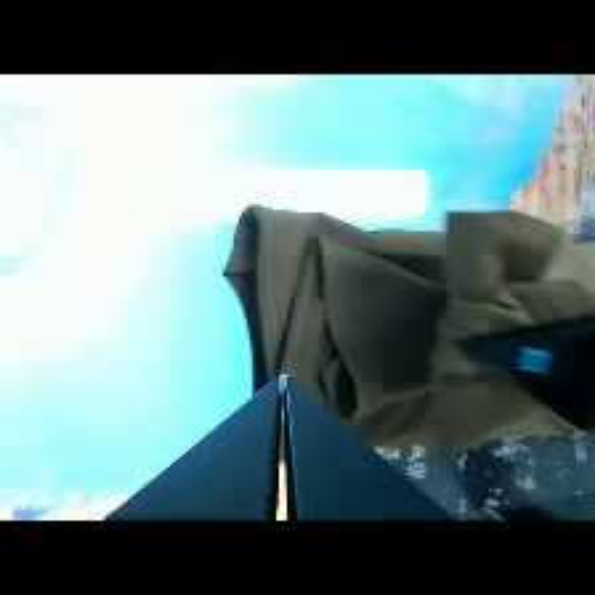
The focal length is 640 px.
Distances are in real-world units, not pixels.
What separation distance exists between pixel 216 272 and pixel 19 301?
0.437 feet

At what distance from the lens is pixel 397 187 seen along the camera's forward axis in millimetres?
493

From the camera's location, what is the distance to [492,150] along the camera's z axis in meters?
0.514

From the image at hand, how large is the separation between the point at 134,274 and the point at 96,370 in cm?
7.0

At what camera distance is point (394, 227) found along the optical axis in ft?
1.612

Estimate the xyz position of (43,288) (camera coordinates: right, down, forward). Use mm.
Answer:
(-157, -13, 427)

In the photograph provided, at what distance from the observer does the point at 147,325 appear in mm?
444

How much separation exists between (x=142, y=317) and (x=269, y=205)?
12.2cm

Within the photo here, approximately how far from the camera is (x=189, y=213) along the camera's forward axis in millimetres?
450

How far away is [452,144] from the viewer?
50.5cm

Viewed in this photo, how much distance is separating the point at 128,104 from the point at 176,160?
49 mm

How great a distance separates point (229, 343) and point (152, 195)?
0.387 feet

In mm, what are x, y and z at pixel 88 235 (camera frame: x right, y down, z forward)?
(-129, -49, 434)

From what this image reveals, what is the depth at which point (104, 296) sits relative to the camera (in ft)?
1.431

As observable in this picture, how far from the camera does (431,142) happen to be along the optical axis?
1.641 ft

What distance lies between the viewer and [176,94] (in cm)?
44.7

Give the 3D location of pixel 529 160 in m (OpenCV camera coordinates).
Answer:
(0.206, -0.121, 0.523)

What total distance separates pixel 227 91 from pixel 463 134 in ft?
0.628
